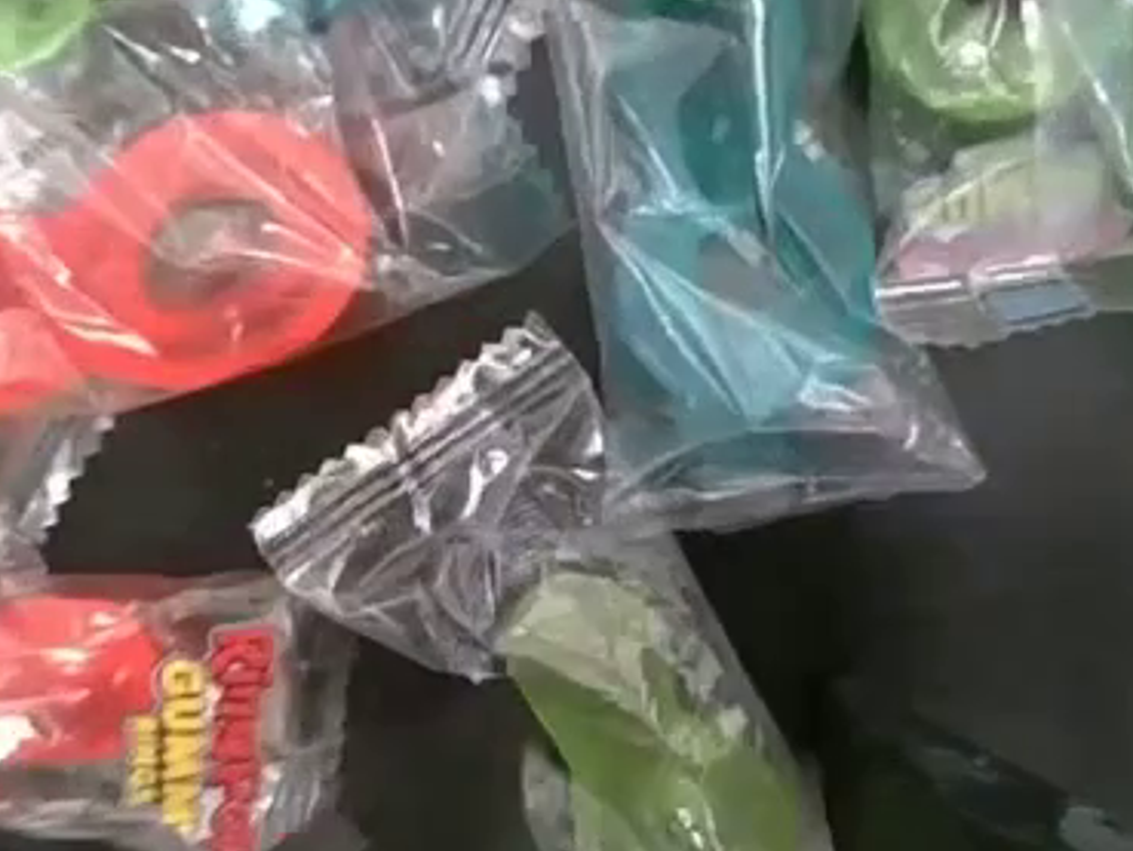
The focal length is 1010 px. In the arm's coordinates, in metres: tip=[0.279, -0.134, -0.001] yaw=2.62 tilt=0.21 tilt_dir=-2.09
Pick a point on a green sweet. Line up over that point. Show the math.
Green sweet: at (655, 803)
Where the gripper would land: (669, 724)
Gap right in the image: about -0.003 m
Gap up in the image: about -0.003 m
Image right, in the arm's axes = (cos(yaw), sin(yaw)) = (cos(2.62), sin(2.62)) = (-0.867, 0.498)
Image up, in the arm's axes = (-sin(yaw), cos(yaw)) = (-0.498, -0.867)
Move = gap right * image right + gap up * image up = -0.003 * (-0.867, 0.498) + (-0.003) * (-0.498, -0.867) = (0.004, 0.001) m
Goal = tip + move = (0.279, -0.134) + (0.004, 0.001) = (0.283, -0.133) m
Length of the move = sqrt(0.004^2 + 0.001^2) = 0.004 m
Already lined up (within 0.02 m)? 0.004 < 0.02, so yes
